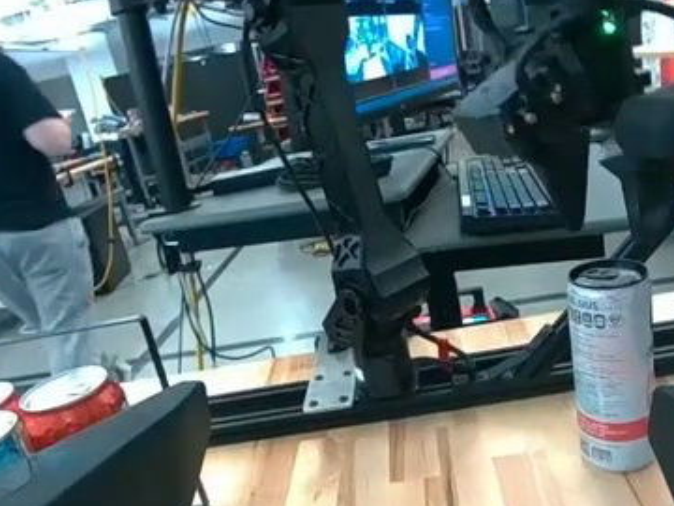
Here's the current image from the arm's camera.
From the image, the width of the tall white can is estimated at 5.4 cm.
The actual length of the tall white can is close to 16.2 cm.
